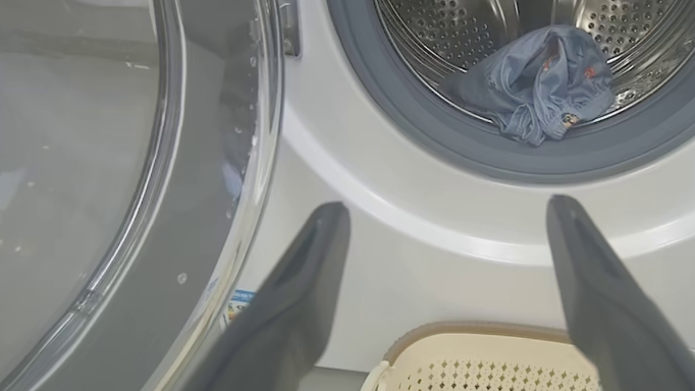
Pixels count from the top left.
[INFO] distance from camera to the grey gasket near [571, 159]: 15.2 in.
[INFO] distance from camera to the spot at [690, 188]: 14.5 in.
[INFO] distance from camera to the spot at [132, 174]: 11.3 in.
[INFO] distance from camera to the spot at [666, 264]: 15.6 in.
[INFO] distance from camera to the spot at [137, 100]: 10.9 in.
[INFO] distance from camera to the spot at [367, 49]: 15.0 in.
